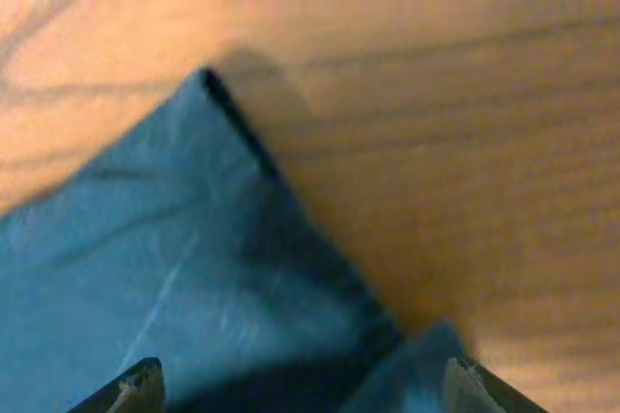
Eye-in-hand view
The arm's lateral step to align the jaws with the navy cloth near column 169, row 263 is 4.6 centimetres left.
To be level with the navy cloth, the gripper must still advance 5.8 centimetres.
